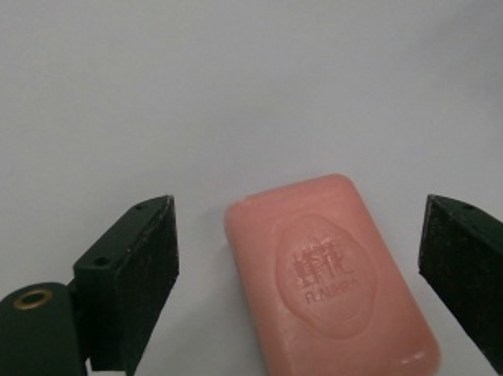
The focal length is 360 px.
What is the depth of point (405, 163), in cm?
17.5
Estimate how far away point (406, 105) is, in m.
0.195
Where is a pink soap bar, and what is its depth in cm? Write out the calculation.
Position in the image: (344, 334)
Edge pixels: (252, 314), (397, 270)
Size in pixels = sqrt((397 - 252)**2 + (314 - 270)**2) = 152 px
Actual size ~ 5.1 cm
Distance from the camera = focal length * actual size / size in pixels = 360 * 5.1 / 152 = 12.1 cm
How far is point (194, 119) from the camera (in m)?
0.191
